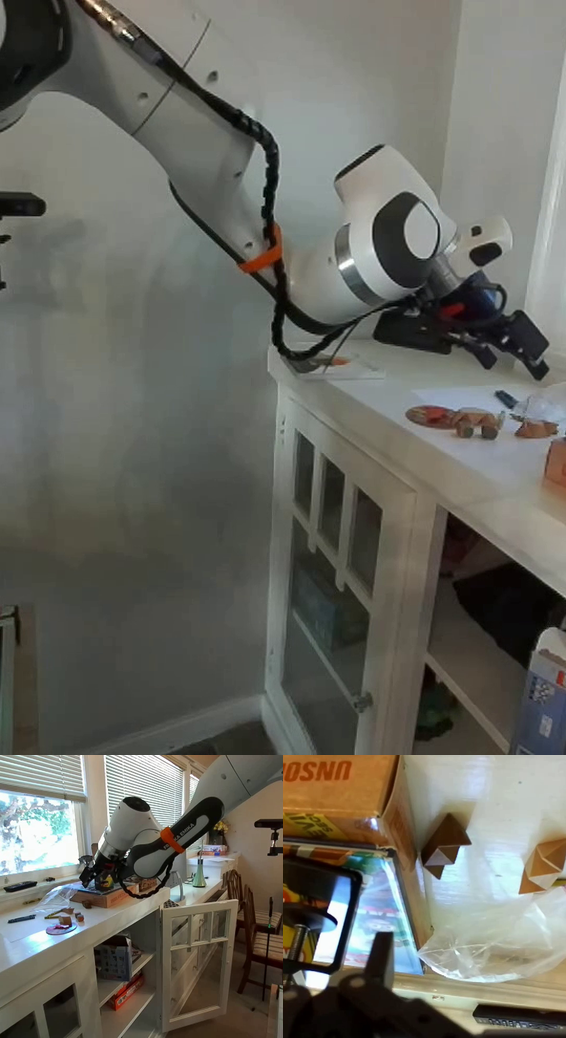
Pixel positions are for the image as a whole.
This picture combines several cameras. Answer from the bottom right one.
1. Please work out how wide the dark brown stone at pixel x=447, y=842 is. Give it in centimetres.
2.5 centimetres
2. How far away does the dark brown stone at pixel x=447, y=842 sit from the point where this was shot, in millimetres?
276 millimetres
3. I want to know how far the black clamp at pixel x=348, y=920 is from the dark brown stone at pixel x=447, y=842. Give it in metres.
0.092 metres
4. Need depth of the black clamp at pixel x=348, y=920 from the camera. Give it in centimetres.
24.3 centimetres
